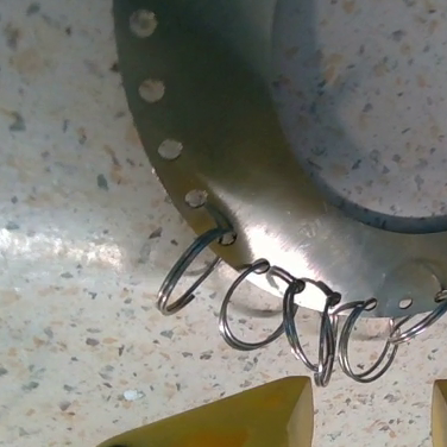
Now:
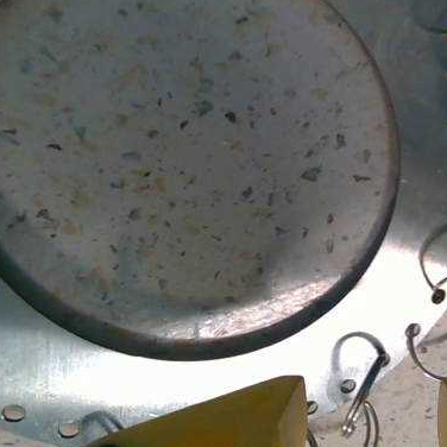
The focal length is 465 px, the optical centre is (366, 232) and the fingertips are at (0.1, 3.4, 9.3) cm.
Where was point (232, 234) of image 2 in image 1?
[440, 106]
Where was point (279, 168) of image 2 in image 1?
out of view
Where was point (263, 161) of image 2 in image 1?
out of view
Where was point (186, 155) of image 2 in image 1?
out of view
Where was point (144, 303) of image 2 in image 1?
[342, 113]
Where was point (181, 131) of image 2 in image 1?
out of view
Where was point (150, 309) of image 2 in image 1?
[342, 122]
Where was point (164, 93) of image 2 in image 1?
out of view
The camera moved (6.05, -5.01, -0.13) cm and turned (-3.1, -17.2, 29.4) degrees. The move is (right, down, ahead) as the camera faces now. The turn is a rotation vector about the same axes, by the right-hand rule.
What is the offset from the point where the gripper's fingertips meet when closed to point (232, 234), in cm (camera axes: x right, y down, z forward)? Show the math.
Match in image 1: (440, 106)
Lens distortion: small
Corrected for the turn = (440, 106) rotated by (3.1, 17.2, -29.4) degrees = (502, 10)
Parallax in x = 502 - 232 = 270 px
Pixels from centre = 502 - 366 = 136 px
Depth = (focal length * move right - pixels from centre * move ahead) / parallax = (465 * 6.05 - 136 * (-0.13)) / 270 = (2813.25 - (-17.68)) / 270 = 2830.93 / 270 = 10.5 cm
Right of the camera = (x - centre x) * depth / focal length = (232 - 366) * 10.5 / 465 = -3.0 cm
Down from the camera = (y - centre y) * depth / focal length = (234 - 232) * 10.5 / 465 = 0.0 cm
From the fingertips = (right, down, depth) - fingertips = (-3.0, 0.0, 10.5) - (0.1, 3.4, 9.3) = (-3.1, -3.4, 1.2) cm
Between the fingers? no
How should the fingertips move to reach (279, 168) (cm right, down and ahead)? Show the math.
Match in image 1: out of view, so can't triangulate
Depth by eye ~ 10.3 cm
Right of the camera = (x - centre x) * depth / focal length = (279 - 366) * 10.3 / 465 = -1.9 cm
Down from the camera = (y - centre y) * depth / focal length = (168 - 232) * 10.3 / 465 = -1.4 cm
From the fingertips = (right, down, depth) - fingertips = (-1.9, -1.4, 10.3) - (0.1, 3.4, 9.3) = (-2.0, -4.8, 1.0) cm
Between the fingers? no
